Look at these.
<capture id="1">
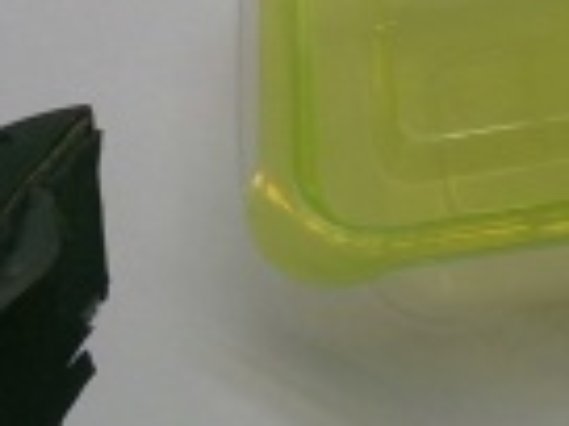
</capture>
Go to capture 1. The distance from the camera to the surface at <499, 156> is 208 millimetres.
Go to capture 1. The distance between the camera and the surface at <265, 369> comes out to 199 millimetres.
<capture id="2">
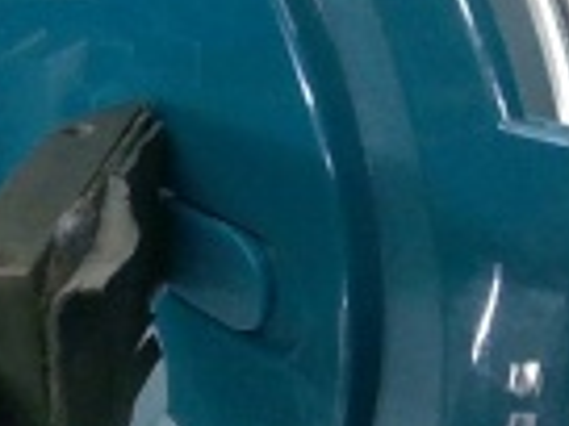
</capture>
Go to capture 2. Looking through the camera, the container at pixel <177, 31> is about 93 millimetres away.
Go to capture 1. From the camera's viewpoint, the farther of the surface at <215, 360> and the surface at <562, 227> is the surface at <215, 360>.
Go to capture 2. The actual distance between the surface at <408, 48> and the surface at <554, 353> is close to 25 millimetres.
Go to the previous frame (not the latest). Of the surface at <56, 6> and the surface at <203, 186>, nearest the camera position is the surface at <203, 186>.
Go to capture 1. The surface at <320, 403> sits 192 millimetres from the camera.
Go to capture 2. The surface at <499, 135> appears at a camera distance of 65 millimetres.
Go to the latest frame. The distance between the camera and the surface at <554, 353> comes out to 66 millimetres.
